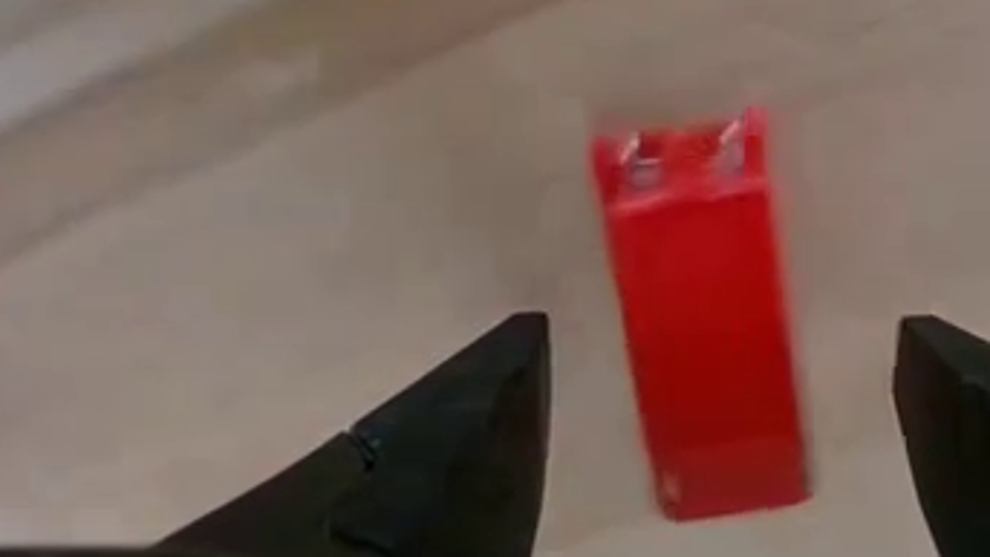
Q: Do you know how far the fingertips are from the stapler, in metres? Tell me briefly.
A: About 0.016 m.
